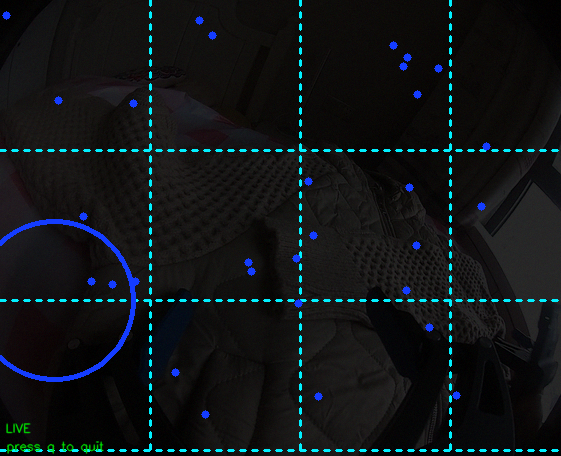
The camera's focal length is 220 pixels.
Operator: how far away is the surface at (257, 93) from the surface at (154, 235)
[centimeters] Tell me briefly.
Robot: Straight line: 95.0 cm.
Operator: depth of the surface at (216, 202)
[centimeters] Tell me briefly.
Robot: Around 17.3 cm.
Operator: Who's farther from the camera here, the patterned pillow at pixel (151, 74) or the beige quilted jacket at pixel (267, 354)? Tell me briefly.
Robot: That's the patterned pillow.
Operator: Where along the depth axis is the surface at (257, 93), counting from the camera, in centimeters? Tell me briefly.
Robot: I'd estimate 83.4 cm.
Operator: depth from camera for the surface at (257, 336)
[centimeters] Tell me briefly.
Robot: It's roughly 10.8 cm from the lens.
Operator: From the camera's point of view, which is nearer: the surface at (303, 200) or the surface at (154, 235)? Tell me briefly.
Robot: Looks like the surface at (154, 235).
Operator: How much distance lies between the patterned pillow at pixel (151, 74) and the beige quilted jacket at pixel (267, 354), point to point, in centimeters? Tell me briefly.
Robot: Best guess: 91.8 cm.
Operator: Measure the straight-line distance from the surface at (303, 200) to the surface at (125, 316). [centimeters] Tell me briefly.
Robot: Roughly 18.6 cm.
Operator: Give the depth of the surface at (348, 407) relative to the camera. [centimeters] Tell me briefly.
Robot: About 9.0 cm.
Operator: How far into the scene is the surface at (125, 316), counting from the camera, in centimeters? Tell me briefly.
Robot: I'd estimate 7.9 cm.
